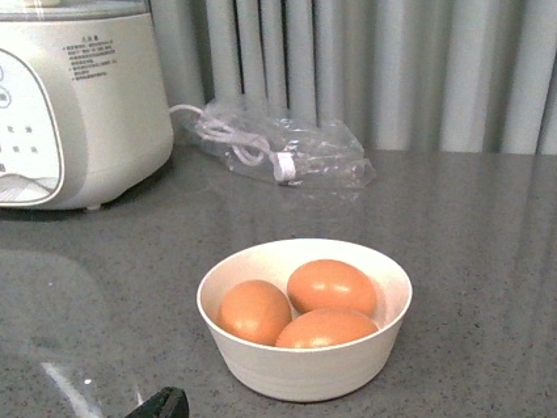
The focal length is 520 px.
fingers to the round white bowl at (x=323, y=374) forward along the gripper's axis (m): 0.128
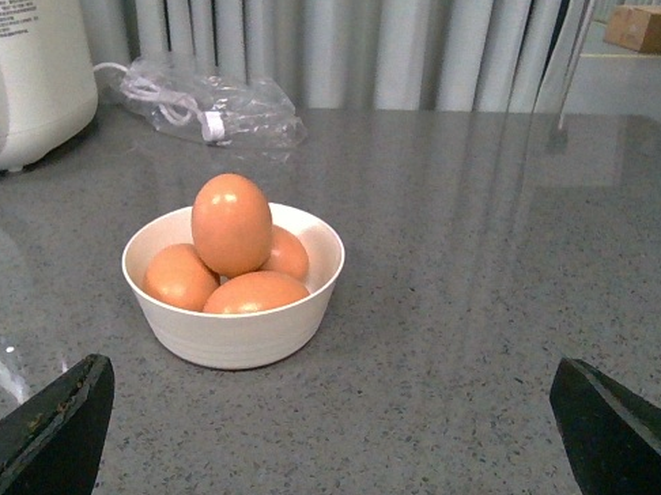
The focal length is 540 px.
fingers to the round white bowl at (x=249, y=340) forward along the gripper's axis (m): 0.128
